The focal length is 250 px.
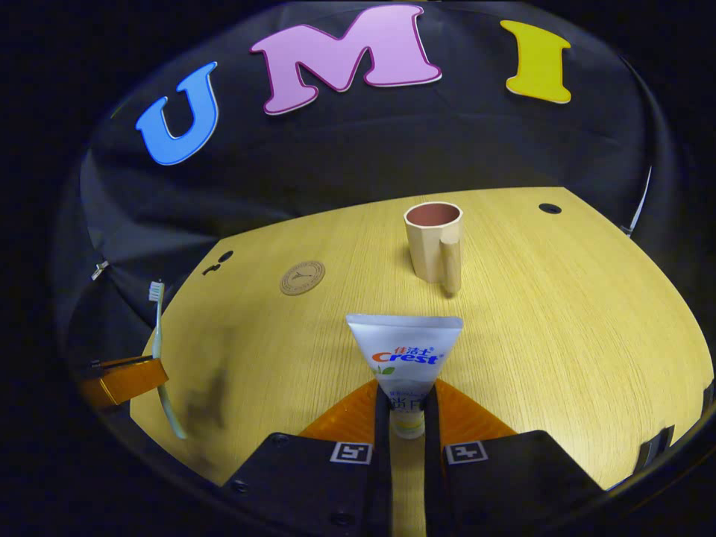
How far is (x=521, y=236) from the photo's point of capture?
0.37m

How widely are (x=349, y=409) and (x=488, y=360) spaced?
19.0cm

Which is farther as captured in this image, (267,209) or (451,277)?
(267,209)

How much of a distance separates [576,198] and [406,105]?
1.672 ft

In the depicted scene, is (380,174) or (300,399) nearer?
(300,399)

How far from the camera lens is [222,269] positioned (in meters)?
0.60

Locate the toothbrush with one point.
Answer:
(159, 350)

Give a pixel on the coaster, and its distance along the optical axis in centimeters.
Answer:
(302, 277), 45.4 centimeters

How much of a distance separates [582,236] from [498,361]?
358 millimetres

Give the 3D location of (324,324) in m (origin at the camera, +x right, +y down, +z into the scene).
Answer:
(-0.050, 0.090, 0.340)

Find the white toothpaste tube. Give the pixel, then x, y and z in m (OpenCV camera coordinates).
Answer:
(404, 358), at (0.019, 0.044, 0.096)

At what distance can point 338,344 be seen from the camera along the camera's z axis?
0.30 meters

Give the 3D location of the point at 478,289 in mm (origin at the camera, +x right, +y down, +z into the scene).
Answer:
(168, 34, 306)

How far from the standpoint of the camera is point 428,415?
0.09m

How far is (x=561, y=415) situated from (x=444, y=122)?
0.59 m

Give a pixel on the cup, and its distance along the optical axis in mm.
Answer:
[434,240], 291 mm

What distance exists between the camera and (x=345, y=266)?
446 mm

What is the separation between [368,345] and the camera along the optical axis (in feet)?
0.32

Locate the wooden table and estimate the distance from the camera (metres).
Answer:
[559,313], 0.224 metres

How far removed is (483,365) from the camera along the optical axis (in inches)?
8.40

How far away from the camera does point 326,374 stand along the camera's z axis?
0.876 ft
